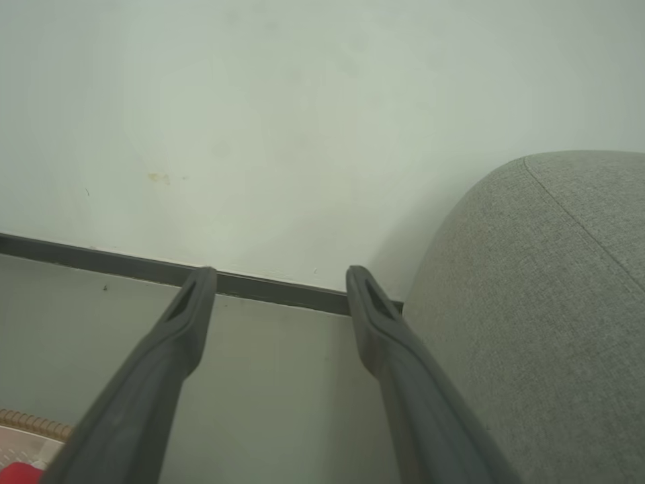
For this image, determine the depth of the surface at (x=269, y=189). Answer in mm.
~434 mm
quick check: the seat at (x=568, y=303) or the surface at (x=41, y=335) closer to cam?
the seat at (x=568, y=303)
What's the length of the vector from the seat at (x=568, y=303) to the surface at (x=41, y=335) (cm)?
~61.5 cm
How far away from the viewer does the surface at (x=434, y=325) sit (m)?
~0.314 m
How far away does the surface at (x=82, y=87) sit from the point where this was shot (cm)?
~39.1 cm
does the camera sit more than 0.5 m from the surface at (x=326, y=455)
no
